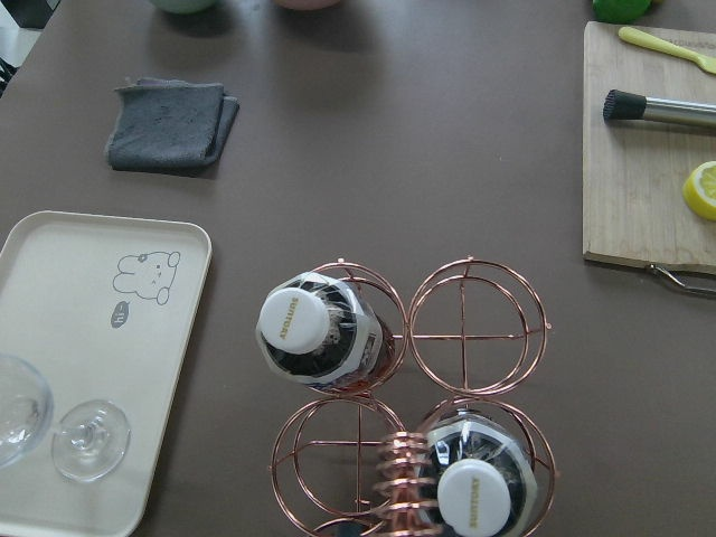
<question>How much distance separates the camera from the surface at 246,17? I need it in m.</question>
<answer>0.691</answer>
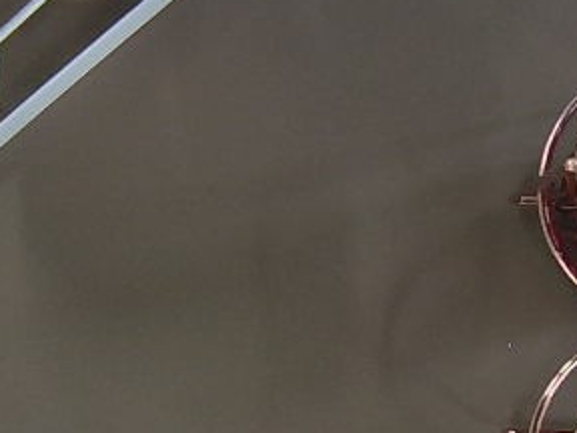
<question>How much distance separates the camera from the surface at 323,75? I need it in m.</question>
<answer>0.365</answer>
